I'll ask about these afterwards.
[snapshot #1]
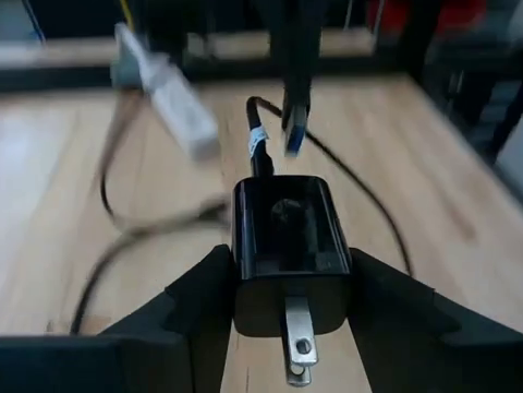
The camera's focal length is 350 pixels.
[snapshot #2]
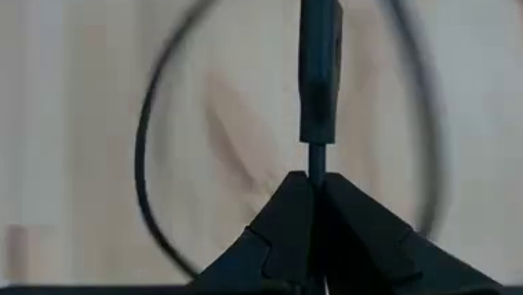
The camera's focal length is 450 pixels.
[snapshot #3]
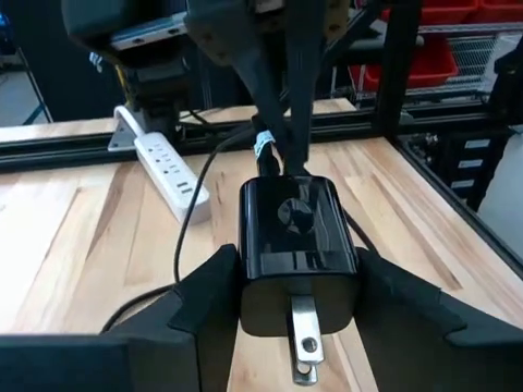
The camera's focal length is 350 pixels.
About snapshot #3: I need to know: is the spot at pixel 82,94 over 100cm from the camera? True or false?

True

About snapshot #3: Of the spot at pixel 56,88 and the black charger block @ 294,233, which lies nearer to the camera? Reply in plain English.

Out of the spot at pixel 56,88 and the black charger block @ 294,233, closest to the camera is the black charger block @ 294,233.

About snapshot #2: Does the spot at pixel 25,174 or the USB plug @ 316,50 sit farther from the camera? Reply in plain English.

Comparing how far the spot at pixel 25,174 and the USB plug @ 316,50 are from the camera, the farther is the spot at pixel 25,174.

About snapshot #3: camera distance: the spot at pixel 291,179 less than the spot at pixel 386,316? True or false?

False

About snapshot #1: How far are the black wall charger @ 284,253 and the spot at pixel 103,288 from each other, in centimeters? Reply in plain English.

Measured in 3D, the distance from the black wall charger @ 284,253 to the spot at pixel 103,288 is 24.1cm.

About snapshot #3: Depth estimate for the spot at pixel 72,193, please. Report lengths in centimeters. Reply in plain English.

The spot at pixel 72,193 has a depth from the camera of 48.3cm.

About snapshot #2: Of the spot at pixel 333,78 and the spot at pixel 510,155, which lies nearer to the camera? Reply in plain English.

Between the spot at pixel 333,78 and the spot at pixel 510,155, the lens is nearest to the spot at pixel 333,78.

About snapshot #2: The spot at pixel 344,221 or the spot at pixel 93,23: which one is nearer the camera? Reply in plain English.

The nearer to the camera, of the spot at pixel 344,221 and the spot at pixel 93,23, is the spot at pixel 344,221.

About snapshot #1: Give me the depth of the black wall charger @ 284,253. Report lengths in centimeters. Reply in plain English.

The distance from the camera to the black wall charger @ 284,253 is 9.2cm.

